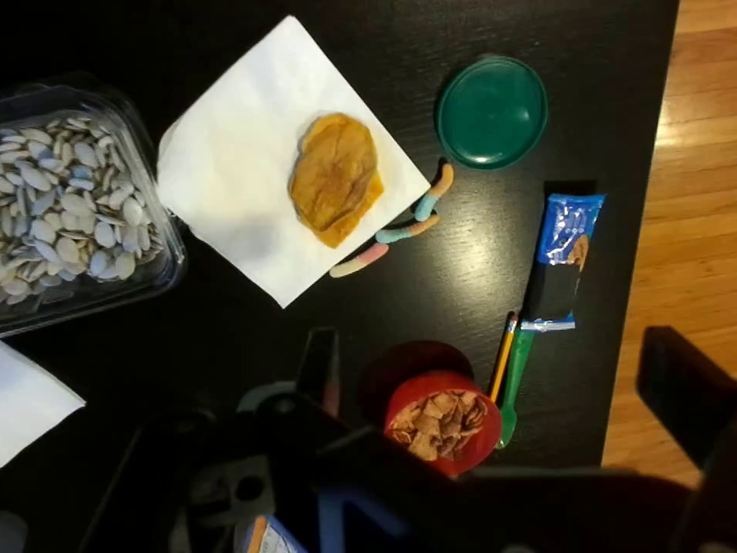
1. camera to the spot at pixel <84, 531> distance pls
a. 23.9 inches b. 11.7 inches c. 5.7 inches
a
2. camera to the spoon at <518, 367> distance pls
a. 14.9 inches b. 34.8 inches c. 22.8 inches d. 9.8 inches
c
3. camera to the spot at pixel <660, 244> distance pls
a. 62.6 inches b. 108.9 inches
a
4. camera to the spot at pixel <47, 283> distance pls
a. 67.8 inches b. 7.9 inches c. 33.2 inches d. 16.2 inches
d
